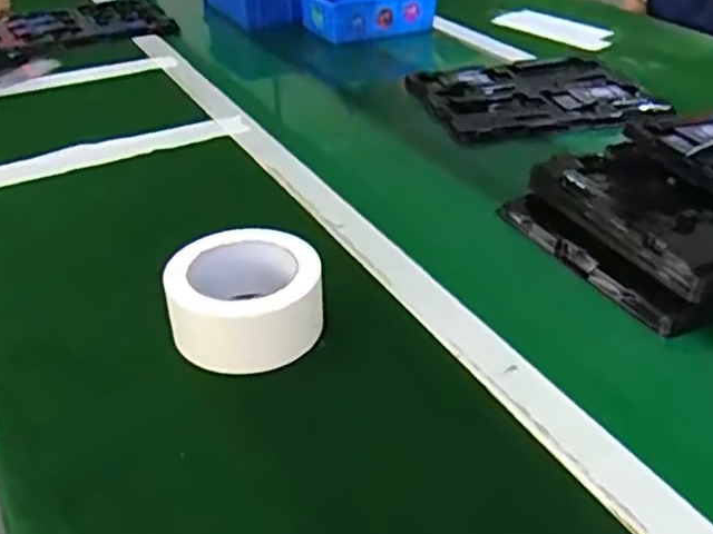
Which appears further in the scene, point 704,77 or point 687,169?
point 704,77

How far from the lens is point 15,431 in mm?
521

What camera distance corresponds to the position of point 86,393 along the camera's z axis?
542mm

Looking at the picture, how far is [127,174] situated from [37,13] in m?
0.539

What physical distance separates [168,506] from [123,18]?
97.1cm

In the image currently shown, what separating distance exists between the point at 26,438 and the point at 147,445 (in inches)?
3.86

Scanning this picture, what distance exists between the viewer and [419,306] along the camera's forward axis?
0.583 m

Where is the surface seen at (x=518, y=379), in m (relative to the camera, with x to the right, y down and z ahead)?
(0.112, 0.078, 0.520)

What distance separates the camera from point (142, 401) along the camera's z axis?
1.700ft

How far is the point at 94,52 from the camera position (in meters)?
1.063

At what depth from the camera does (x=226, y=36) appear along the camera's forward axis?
1.445 meters

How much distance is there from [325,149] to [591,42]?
722 millimetres

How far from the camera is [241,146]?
33.64 inches

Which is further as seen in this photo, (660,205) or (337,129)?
(337,129)

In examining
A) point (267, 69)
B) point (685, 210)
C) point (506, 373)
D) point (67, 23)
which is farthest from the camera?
point (267, 69)

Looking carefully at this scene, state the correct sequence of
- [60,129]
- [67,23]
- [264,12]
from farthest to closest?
[264,12] → [67,23] → [60,129]

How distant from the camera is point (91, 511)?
1.457 ft

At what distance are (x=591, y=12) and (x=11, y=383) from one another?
46.40 inches

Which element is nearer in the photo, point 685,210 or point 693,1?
point 685,210

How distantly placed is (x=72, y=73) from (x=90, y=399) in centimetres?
63.7

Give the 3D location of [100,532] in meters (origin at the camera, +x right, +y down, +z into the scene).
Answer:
(-0.147, 0.152, 0.430)

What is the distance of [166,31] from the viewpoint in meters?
1.195

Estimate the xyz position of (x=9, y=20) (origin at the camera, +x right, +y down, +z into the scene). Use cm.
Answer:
(-52.2, -37.1, 112.0)
